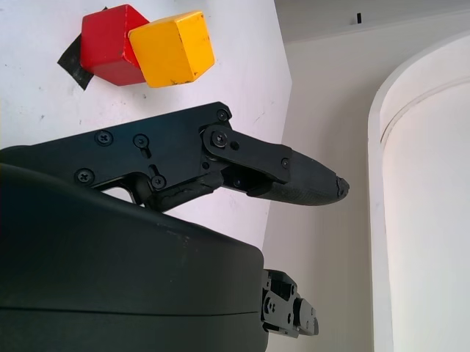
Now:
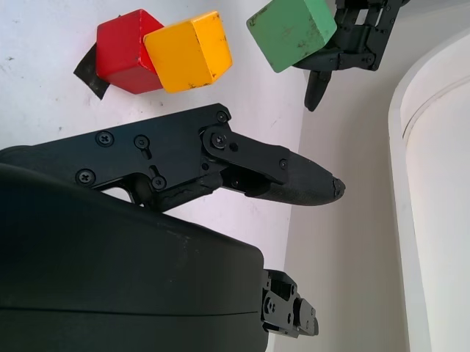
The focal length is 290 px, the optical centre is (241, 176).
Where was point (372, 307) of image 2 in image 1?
[342, 300]
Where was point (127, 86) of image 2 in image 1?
[110, 78]
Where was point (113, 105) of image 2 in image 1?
[96, 96]
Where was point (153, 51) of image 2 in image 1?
[138, 47]
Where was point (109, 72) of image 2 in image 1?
[93, 63]
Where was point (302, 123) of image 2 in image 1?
[286, 120]
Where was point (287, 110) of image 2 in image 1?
[272, 107]
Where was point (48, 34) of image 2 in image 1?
[33, 23]
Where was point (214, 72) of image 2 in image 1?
[195, 70]
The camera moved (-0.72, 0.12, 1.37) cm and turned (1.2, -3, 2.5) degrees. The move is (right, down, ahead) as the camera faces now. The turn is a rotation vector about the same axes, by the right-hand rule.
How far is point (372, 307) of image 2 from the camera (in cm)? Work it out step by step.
Same point in image 1: (342, 300)
Lens distortion: small
Corrected for the turn = (342, 300) rotated by (-1.2, 3, -2.5) degrees = (366, 305)
Parallax in x = 366 − 372 = -6 px, too small to triangulate
Depth by eye ≈ 59.5 cm
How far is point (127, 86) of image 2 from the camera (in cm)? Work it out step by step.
Same point in image 1: (110, 78)
Lens distortion: small
Corrected for the turn = (110, 78) rotated by (-1.2, 3, -2.5) degrees = (125, 92)
Parallax in y = 92 − 86 = 6 px, too small to triangulate
Depth by eye ≈ 26.2 cm
